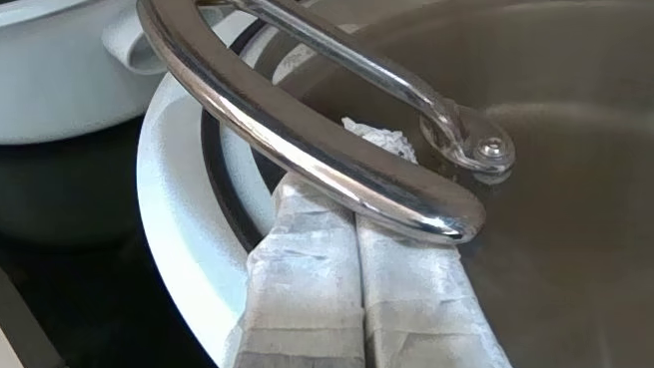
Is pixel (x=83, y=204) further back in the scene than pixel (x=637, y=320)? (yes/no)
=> Yes
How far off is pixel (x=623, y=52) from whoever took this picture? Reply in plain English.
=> Relative to the camera, pixel (x=623, y=52) sits at a depth of 12.6 in.
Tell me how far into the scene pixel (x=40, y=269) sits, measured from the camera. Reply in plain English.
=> The z-distance from the camera to pixel (x=40, y=269) is 15.7 in.
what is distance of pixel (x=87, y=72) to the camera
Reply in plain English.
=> From the viewpoint of this photo, pixel (x=87, y=72) is 17.7 in away.
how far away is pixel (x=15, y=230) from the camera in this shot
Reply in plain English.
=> In camera coordinates, pixel (x=15, y=230) has a depth of 16.8 in.
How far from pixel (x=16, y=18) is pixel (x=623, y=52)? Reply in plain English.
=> Pixel (x=623, y=52) and pixel (x=16, y=18) are 14.2 in apart.
